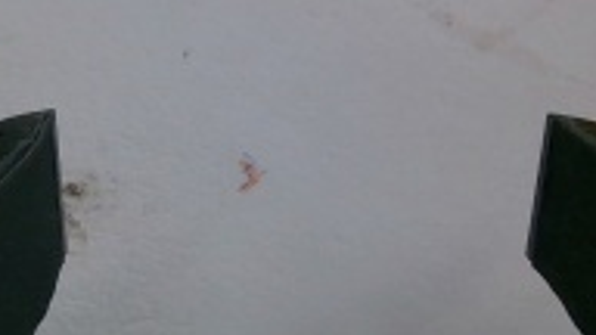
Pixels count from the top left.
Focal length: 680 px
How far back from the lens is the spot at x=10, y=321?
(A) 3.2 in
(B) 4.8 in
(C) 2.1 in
(A)
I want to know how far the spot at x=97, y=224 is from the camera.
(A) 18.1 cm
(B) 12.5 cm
(A)
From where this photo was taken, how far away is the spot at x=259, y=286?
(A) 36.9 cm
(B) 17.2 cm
(B)
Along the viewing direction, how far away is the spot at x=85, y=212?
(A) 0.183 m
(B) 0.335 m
(A)
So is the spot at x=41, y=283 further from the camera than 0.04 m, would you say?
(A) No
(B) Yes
(B)
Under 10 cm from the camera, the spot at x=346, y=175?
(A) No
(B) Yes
(A)
